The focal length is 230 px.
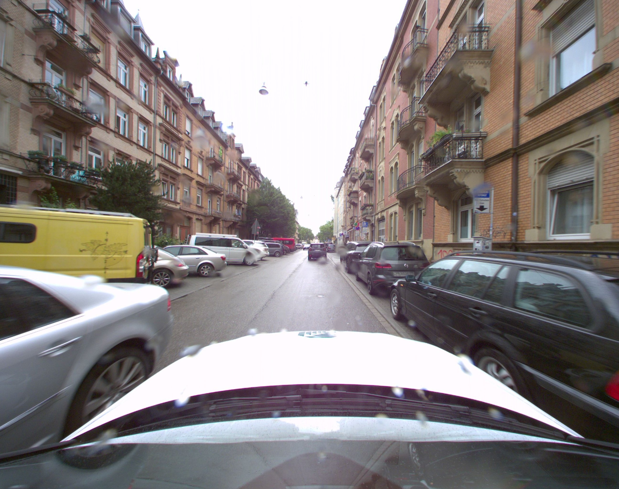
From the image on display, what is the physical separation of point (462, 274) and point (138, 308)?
3.72 meters

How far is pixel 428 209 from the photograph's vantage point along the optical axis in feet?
37.8

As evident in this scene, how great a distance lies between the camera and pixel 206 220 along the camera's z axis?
96.3 ft

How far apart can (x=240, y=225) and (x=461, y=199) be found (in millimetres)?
38825

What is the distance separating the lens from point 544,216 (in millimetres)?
5978

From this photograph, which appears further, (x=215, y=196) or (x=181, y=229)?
(x=215, y=196)

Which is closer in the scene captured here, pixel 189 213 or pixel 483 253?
pixel 483 253

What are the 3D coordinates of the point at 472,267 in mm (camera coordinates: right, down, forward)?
(1992, 296, 2910)

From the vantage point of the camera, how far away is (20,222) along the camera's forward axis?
423cm

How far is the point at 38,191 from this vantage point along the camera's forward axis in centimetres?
1153

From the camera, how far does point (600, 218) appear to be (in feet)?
15.1

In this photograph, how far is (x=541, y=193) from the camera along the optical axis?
235 inches

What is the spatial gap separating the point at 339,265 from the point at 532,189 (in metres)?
11.2

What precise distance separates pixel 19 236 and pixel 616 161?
1111cm

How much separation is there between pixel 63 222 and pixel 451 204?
11.8 meters

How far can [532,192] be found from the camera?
20.0ft

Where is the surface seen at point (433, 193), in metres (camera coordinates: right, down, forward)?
(5.01, -2.07, 9.70)

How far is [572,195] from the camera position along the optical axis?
575cm

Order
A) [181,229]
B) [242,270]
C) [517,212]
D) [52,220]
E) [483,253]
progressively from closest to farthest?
[483,253], [52,220], [517,212], [242,270], [181,229]

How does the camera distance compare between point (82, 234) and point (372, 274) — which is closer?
point (82, 234)

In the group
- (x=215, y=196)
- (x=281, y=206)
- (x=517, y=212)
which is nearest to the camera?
(x=517, y=212)

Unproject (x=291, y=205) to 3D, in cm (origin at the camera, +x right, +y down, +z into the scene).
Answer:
(-533, -878, 5464)

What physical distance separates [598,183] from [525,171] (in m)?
1.83
